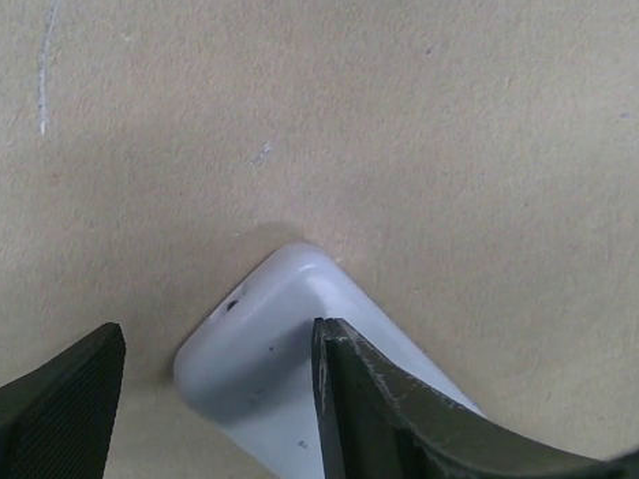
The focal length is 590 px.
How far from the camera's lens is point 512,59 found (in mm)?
174

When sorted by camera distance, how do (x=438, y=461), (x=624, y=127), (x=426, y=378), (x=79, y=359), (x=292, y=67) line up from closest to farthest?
(x=438, y=461) → (x=79, y=359) → (x=292, y=67) → (x=426, y=378) → (x=624, y=127)

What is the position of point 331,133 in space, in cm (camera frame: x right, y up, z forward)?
(0.3, 2.9, 16.1)

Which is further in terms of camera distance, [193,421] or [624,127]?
[624,127]

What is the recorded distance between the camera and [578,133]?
18.8 centimetres

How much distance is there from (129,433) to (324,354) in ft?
0.216

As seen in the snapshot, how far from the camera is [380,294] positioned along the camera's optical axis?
0.179 meters

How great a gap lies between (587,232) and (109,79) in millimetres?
155

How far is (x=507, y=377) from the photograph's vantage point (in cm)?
20.4

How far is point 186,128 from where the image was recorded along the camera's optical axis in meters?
0.147

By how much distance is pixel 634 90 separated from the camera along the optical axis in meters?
0.192

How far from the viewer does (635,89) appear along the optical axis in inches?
7.54

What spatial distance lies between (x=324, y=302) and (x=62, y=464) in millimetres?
79

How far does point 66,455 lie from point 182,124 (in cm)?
8.4

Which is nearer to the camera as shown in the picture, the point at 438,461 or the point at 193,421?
the point at 438,461

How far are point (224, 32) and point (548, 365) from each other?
15.2 cm

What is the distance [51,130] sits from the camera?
13.6 centimetres

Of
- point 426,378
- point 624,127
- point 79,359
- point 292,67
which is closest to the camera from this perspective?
point 79,359

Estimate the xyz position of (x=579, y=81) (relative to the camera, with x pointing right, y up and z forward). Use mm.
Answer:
(77, 48, 184)

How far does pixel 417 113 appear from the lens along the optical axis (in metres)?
0.168

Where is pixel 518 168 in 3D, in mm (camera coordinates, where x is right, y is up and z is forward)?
(59, 22, 184)

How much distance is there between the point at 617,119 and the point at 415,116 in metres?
0.070

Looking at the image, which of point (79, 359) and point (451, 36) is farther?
point (451, 36)
